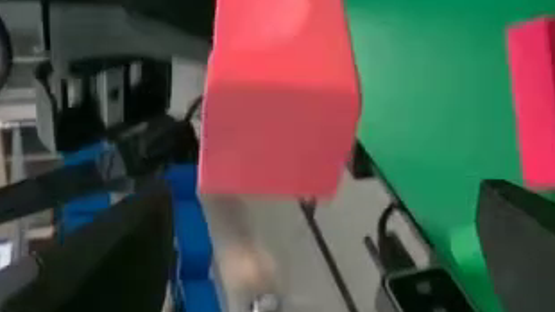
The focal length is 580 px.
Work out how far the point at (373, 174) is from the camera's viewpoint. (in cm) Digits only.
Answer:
44.0
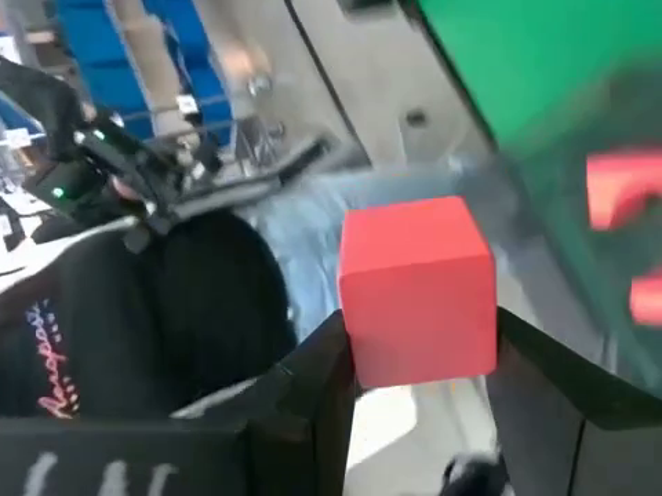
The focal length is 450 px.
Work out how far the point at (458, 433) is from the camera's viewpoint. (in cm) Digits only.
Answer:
224.2
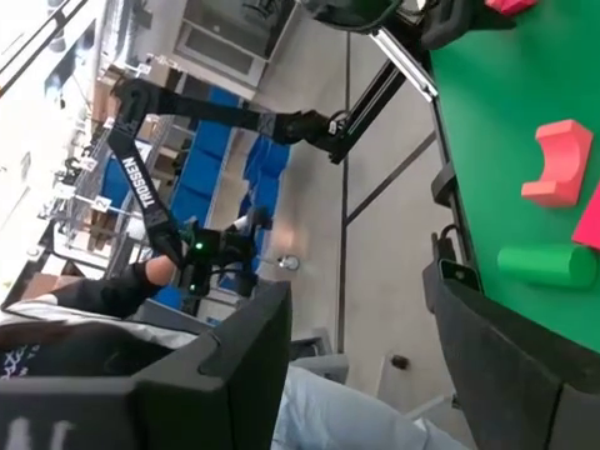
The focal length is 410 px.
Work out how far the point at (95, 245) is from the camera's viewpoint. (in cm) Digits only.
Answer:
269.2
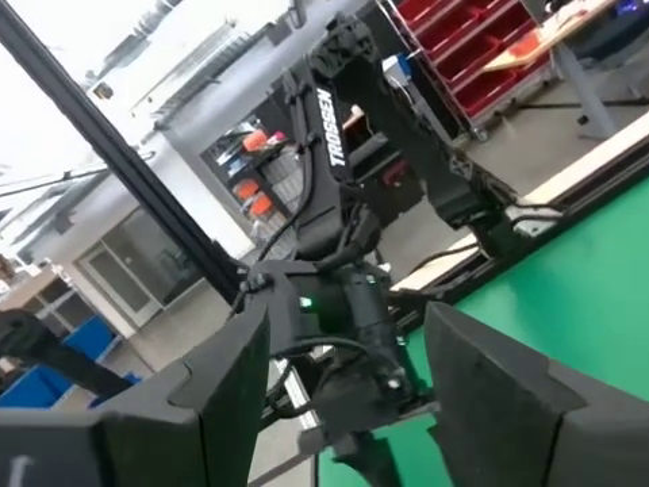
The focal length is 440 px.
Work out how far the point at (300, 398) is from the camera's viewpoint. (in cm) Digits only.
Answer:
61.0
